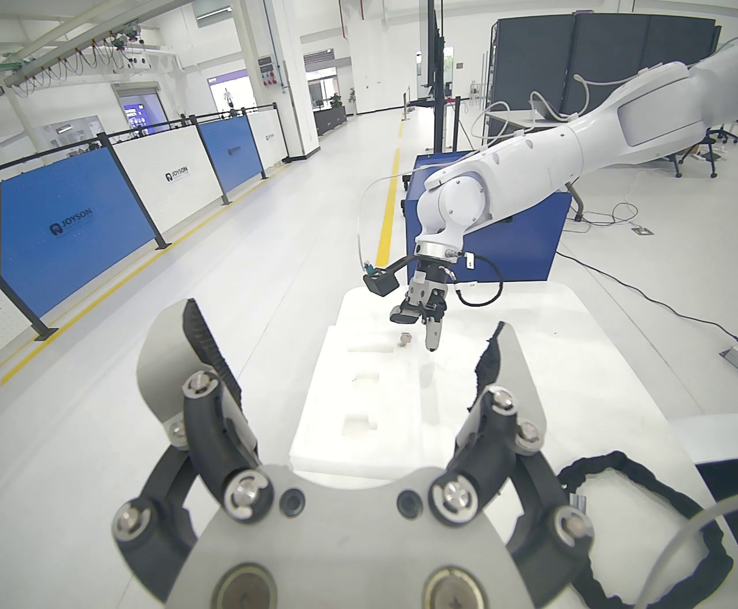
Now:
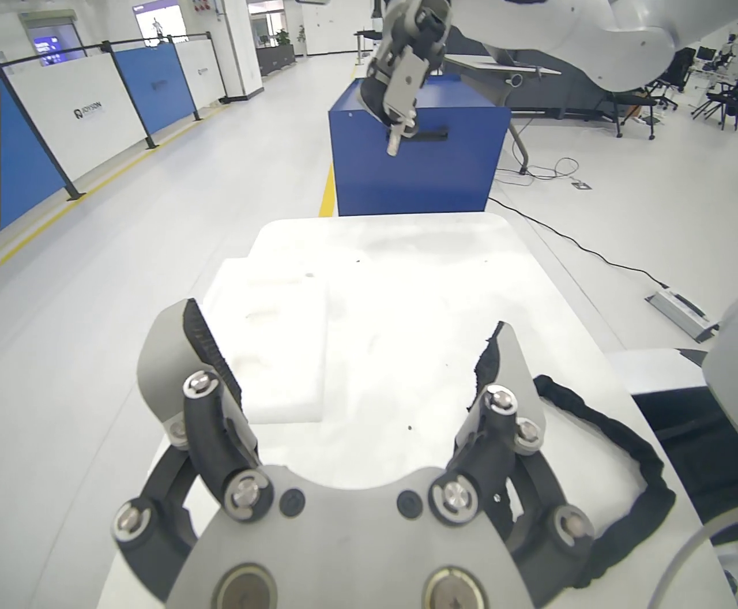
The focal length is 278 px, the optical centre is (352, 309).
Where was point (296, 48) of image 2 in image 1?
[347, 108]
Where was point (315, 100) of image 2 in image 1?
[365, 157]
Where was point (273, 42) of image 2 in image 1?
[327, 105]
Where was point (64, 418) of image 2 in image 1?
[151, 448]
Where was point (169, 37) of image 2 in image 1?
[243, 109]
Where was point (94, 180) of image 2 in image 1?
[179, 232]
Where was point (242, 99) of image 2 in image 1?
[302, 158]
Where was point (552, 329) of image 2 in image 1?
[624, 405]
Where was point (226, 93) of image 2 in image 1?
[288, 154]
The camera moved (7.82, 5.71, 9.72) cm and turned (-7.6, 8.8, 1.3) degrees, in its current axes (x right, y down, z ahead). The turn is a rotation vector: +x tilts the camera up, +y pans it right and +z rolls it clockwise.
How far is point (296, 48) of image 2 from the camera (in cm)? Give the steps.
Match in image 1: (347, 108)
Lens distortion: too large to triangulate
Estimated depth ≈ 592.4 cm
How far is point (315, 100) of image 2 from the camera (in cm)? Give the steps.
Match in image 1: (365, 157)
Lens distortion: small
With the camera's turn undone = (365, 157) rotated by (7.6, -8.8, -1.3) degrees = (317, 104)
Disparity in y = 104 − 100 = 4 px, too small to triangulate
Estimated depth ≈ 450.1 cm
